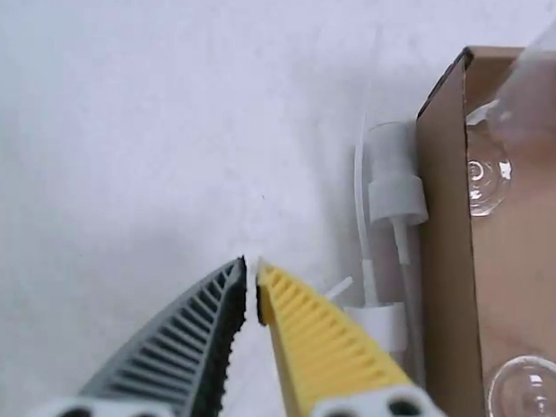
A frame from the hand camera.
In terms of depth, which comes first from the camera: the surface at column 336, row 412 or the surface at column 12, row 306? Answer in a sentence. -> Comparing the surface at column 336, row 412 and the surface at column 12, row 306, the smaller distance from the camera belongs to the surface at column 336, row 412.
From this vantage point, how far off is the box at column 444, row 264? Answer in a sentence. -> By my estimate, the box at column 444, row 264 is 14.7 centimeters from the camera.
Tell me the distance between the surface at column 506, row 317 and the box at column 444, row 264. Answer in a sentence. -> Taking depth into account, the surface at column 506, row 317 and the box at column 444, row 264 are 4.5 centimeters apart.
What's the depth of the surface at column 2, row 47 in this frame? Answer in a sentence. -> From the viewpoint of this photo, the surface at column 2, row 47 is 19.7 centimeters away.
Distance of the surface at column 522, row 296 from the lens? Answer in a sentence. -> The estimated depth of the surface at column 522, row 296 from the camera is 16.9 centimeters.
